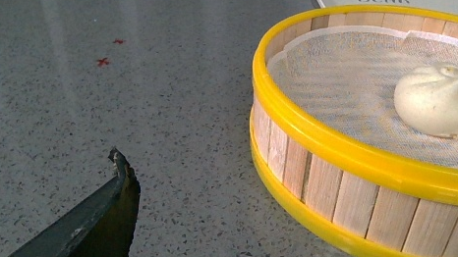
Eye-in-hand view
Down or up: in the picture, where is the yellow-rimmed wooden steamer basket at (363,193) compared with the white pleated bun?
Down

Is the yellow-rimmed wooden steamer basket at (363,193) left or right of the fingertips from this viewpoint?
Right

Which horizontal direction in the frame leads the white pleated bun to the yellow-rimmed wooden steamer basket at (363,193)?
Left

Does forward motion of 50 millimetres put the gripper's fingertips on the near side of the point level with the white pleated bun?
Yep

